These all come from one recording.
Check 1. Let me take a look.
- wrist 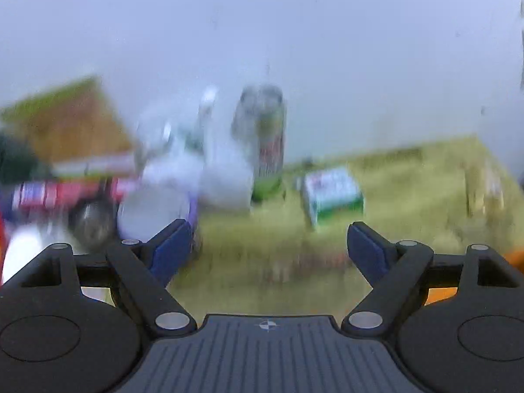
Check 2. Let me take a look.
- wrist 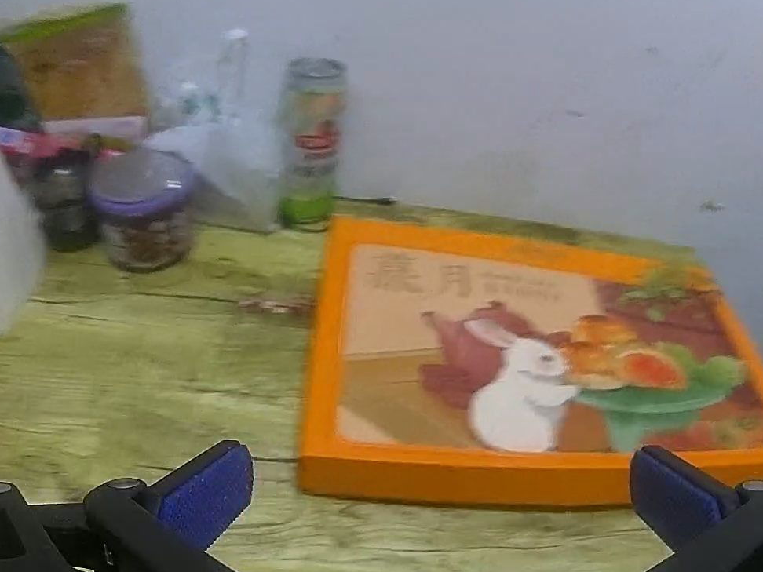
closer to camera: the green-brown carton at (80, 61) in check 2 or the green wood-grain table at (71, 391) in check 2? The green wood-grain table
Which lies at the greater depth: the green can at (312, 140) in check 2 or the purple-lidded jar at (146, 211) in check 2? The green can
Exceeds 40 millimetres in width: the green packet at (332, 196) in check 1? Yes
